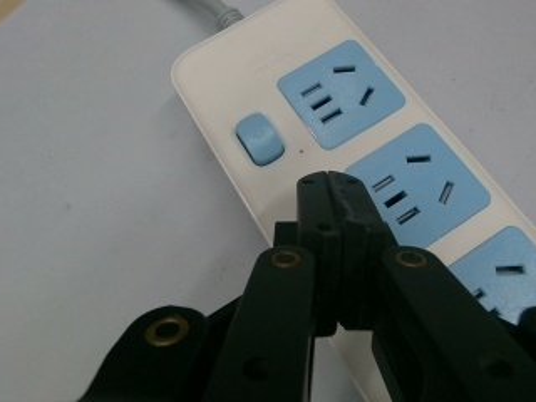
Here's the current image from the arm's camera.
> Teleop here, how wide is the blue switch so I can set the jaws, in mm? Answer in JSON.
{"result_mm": 11}
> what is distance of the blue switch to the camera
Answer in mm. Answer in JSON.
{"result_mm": 123}
